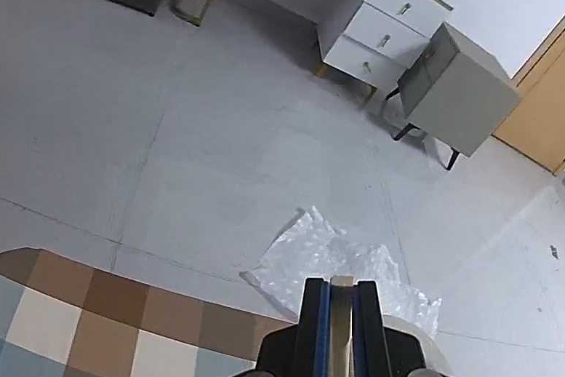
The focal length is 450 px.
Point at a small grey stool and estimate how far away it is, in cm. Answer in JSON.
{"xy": [457, 91], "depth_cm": 171.5}
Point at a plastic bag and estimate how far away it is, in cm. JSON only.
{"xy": [312, 249], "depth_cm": 113.5}
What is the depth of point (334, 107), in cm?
179.7
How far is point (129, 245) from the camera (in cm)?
85.3
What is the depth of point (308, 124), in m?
1.59
